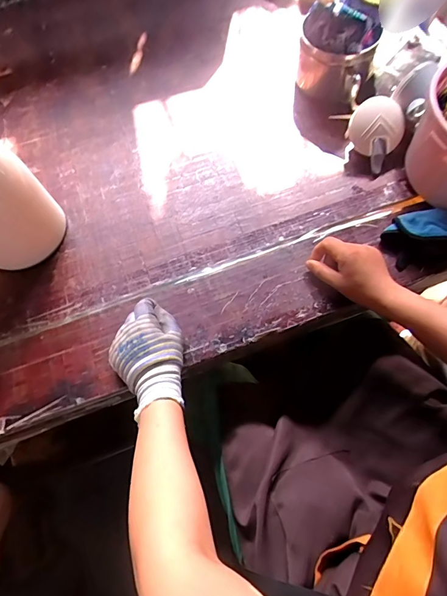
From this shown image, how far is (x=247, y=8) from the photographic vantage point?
2.390 feet

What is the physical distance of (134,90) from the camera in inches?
27.71

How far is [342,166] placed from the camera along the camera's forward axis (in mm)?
618

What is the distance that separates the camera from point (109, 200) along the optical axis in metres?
0.613

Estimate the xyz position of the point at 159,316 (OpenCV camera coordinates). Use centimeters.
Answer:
(-8.6, 2.5, 50.1)

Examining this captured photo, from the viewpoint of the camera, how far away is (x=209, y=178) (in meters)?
0.611

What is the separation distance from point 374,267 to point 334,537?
34.7cm

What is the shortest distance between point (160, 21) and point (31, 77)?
284 mm

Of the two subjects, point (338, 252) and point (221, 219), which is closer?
point (338, 252)

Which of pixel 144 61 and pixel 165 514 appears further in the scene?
pixel 144 61

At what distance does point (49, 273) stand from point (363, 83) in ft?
1.850

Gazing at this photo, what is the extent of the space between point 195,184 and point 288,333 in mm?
289

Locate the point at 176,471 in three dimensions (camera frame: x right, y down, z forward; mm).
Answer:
(-44, 161, 345)

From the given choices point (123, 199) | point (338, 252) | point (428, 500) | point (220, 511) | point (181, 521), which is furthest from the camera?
point (123, 199)

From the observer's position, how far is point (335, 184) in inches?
23.28

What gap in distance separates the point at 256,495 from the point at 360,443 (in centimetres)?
17.1

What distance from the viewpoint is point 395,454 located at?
512 mm

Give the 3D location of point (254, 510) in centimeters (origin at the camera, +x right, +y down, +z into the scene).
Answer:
(4.1, 28.0, 48.9)

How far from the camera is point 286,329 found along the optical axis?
51.7 centimetres

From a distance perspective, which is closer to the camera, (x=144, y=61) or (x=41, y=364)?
(x=41, y=364)

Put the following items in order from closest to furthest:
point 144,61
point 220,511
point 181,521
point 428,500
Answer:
1. point 428,500
2. point 181,521
3. point 220,511
4. point 144,61

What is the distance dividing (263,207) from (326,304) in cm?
18.1

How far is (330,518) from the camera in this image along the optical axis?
1.575 feet
